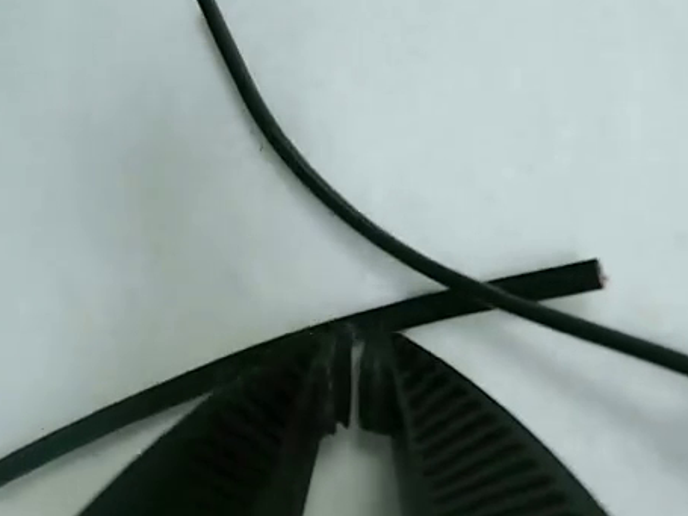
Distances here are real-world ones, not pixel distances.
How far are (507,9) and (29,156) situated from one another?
0.113m

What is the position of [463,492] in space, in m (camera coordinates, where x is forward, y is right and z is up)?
(0.089, 0.016, -0.031)

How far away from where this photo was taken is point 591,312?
11.8 centimetres

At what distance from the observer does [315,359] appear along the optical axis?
12.0 cm

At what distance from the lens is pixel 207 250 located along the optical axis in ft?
0.475

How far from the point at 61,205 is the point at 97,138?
1.7 centimetres

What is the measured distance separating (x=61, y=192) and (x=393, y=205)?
7.8cm

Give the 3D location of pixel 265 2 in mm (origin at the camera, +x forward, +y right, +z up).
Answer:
(154, -17, 57)

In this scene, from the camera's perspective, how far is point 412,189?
13.4 cm

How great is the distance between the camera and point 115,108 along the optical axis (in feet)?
0.527

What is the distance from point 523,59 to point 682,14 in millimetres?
30

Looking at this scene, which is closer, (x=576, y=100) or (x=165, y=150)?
(x=576, y=100)

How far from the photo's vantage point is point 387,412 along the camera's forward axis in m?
0.116

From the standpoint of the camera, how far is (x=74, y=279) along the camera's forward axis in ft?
0.504

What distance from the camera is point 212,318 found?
141 mm

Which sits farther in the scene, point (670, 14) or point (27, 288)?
point (27, 288)

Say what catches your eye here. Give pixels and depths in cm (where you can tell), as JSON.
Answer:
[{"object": "black cord", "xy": [158, 404]}, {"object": "white worktop", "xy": [579, 34], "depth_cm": 12.9}]
